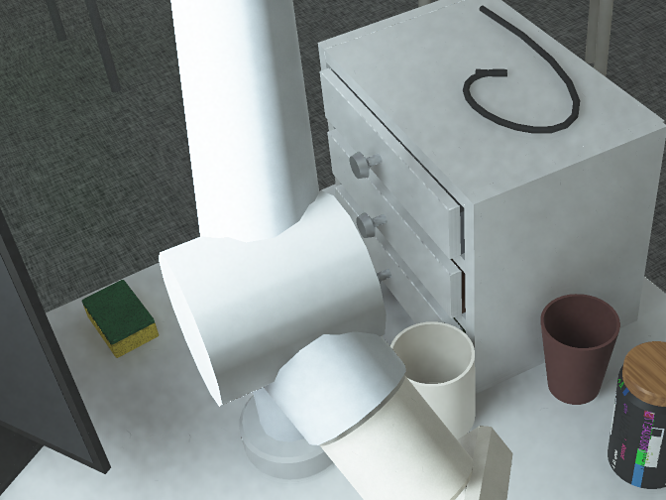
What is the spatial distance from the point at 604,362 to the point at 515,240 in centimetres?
15.9

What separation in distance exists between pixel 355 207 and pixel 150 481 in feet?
1.26

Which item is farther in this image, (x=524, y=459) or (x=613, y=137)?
(x=524, y=459)

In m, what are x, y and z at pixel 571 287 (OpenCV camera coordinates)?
(0.237, 0.037, 1.001)

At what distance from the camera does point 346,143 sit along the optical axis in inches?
43.78

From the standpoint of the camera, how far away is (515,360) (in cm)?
103.6

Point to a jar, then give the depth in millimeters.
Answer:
(654, 414), 860 millimeters

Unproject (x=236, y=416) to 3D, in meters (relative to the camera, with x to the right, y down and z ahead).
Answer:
(-0.102, 0.175, 1.049)

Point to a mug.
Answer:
(437,364)

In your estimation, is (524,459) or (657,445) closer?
(657,445)

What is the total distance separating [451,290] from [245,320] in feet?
1.73

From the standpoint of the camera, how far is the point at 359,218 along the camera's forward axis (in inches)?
41.22

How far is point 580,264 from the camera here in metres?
0.98

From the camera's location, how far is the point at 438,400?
3.109 ft

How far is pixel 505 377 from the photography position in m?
1.05

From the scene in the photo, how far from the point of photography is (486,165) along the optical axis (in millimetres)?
903

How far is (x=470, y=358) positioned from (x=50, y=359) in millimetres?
421

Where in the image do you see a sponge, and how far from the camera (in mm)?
(120, 318), 1129 mm

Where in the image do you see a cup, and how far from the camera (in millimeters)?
(578, 330), 1023 millimeters

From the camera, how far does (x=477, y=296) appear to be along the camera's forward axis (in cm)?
94.3
